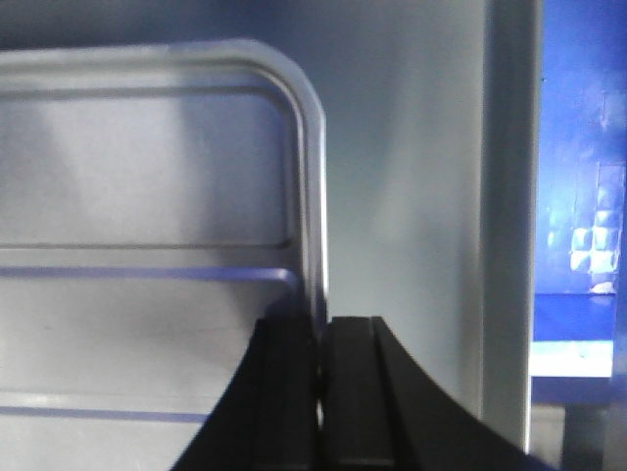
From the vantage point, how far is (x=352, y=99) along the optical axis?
14.2 centimetres

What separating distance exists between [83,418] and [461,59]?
5.94 inches

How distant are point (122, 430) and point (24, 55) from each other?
0.10 m

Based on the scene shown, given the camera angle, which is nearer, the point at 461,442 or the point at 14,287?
the point at 461,442

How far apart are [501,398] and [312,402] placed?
119 millimetres

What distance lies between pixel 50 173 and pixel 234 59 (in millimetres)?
54

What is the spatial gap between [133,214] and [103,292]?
2.3 cm

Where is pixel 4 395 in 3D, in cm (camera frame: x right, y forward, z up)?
(-8.5, 13.4, -4.9)

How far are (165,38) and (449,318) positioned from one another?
125mm

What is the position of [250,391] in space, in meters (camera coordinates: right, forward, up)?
(-0.011, 0.082, -0.029)

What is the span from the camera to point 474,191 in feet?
0.51

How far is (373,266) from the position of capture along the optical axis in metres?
0.16

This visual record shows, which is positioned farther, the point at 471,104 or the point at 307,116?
the point at 471,104

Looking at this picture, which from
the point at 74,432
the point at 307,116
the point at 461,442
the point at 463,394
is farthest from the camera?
the point at 463,394

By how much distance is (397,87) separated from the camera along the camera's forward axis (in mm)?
145

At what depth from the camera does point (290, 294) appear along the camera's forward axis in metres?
0.12

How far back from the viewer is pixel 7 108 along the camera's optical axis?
11.6 cm

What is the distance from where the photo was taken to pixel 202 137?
11.2 cm

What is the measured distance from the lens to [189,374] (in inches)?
5.03

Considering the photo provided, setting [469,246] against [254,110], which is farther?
[469,246]

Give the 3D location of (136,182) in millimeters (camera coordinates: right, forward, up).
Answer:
(-42, 116, 9)

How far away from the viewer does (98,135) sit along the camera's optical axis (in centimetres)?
11.5

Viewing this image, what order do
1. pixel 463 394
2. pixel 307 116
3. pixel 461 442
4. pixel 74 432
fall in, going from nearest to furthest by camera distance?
pixel 461 442 < pixel 307 116 < pixel 74 432 < pixel 463 394
